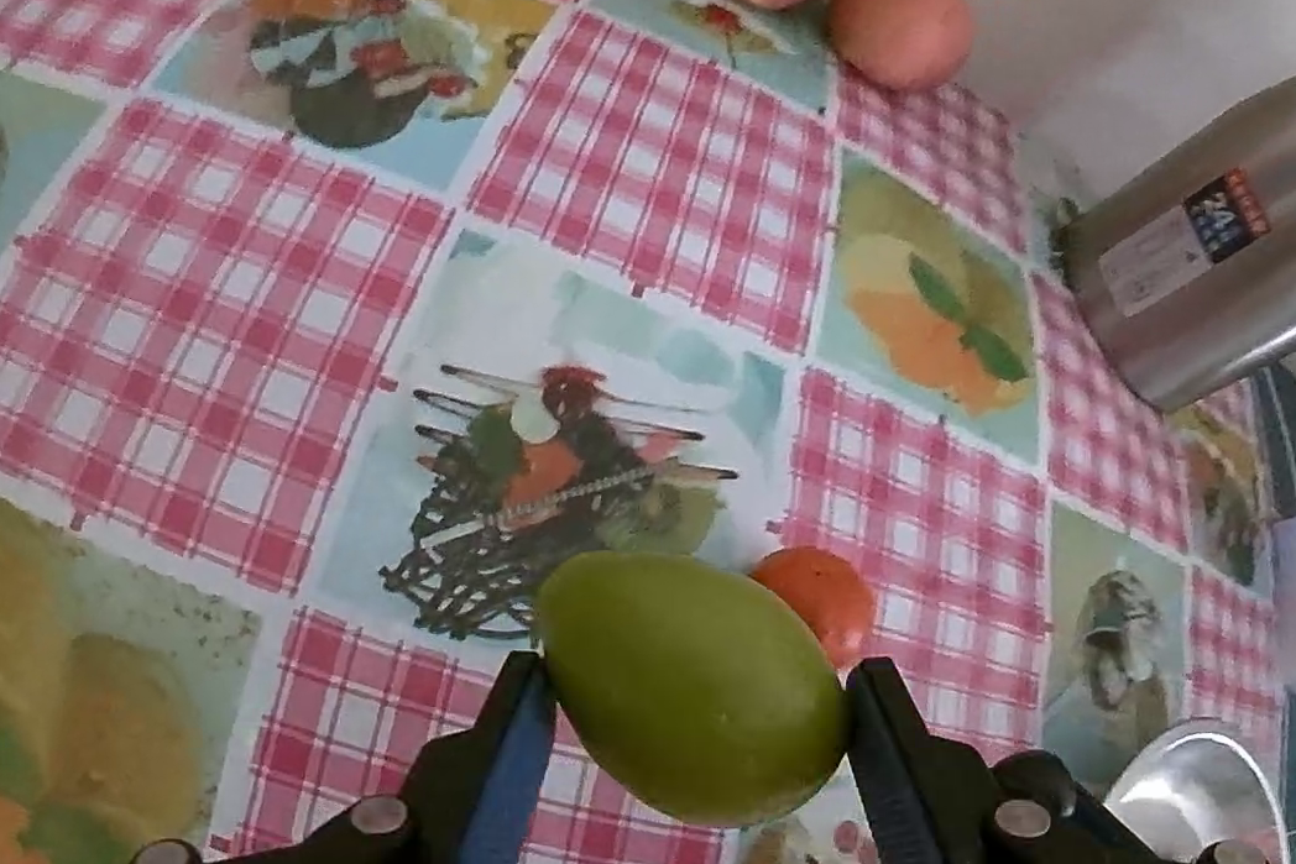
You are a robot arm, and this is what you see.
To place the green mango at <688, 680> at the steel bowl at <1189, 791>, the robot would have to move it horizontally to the right in the image.
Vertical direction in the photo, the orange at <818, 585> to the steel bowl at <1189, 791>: down.
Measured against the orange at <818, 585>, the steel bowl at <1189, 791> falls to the right in the image.
